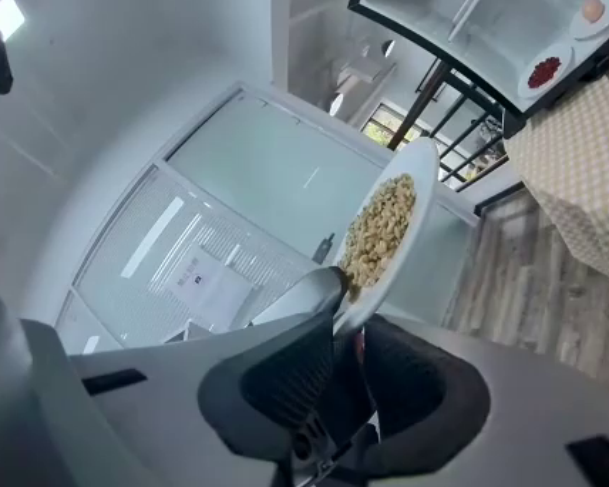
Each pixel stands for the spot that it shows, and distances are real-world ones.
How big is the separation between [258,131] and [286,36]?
2.731 ft

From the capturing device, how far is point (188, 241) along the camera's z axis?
1338mm

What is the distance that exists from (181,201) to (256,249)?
0.626 metres

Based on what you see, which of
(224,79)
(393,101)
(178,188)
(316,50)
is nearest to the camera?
(178,188)

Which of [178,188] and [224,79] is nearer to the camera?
[178,188]

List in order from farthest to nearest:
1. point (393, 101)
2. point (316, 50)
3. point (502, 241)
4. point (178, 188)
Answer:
point (393, 101) > point (316, 50) > point (178, 188) > point (502, 241)

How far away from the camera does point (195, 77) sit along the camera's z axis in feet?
5.276

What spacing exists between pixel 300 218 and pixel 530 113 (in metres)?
1.286

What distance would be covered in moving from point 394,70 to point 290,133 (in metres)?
4.957

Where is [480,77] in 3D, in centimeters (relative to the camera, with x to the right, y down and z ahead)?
(33.5, -32.4, 25.6)

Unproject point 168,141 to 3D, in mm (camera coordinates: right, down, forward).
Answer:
(-1084, -739, 1475)

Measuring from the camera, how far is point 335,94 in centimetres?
383.0

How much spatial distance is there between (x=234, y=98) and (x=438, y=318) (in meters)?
2.349

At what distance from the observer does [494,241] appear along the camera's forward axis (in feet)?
3.562

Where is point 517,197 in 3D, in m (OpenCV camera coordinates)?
(1.383, -0.265, 0.969)

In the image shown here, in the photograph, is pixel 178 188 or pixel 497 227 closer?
pixel 497 227

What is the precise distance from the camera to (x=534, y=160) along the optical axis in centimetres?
25.5

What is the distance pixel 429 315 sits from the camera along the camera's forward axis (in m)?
1.263

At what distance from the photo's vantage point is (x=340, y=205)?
1453 mm

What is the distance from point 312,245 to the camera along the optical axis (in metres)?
1.395

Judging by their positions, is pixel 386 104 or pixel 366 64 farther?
pixel 386 104

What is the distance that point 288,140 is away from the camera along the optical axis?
1.540m

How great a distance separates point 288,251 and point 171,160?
3.720 feet
